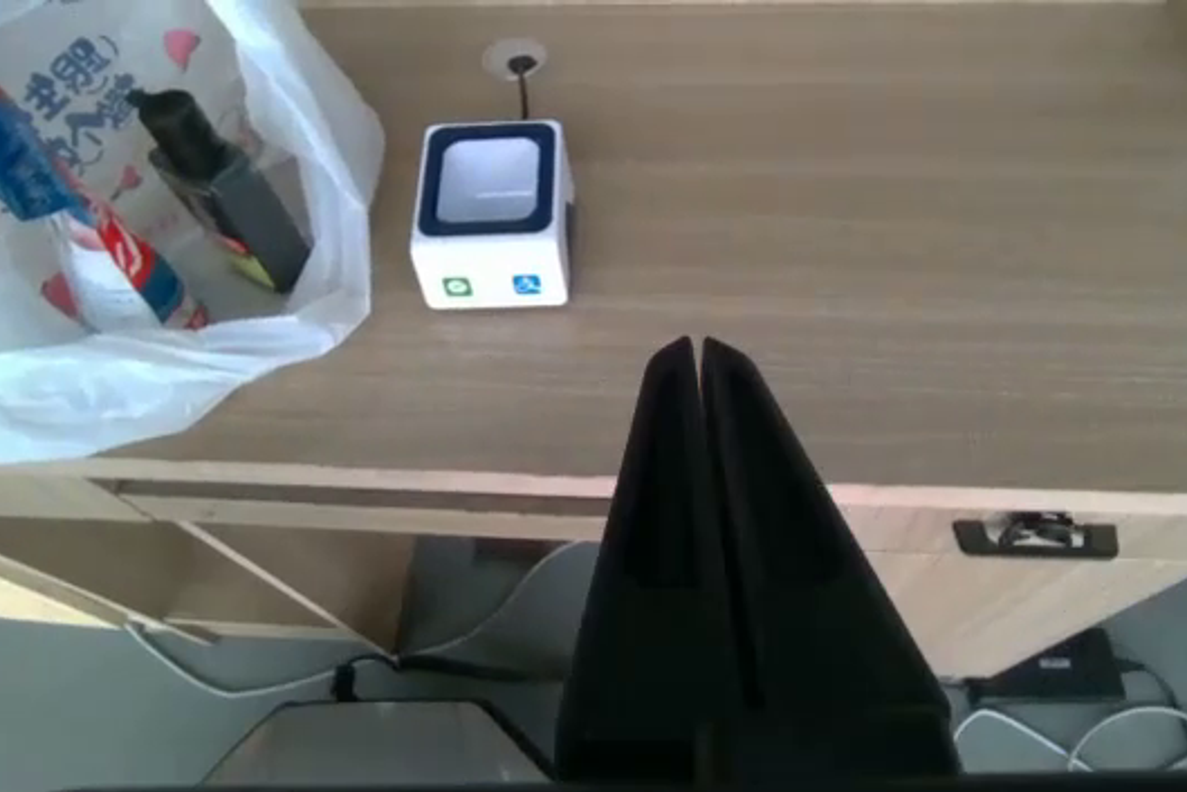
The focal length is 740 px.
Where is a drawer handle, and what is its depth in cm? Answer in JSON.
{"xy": [1051, 537], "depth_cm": 46.9}
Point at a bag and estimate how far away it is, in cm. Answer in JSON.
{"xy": [59, 391], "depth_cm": 37.2}
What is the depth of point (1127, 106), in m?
0.58
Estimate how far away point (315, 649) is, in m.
1.09
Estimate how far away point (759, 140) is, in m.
0.58
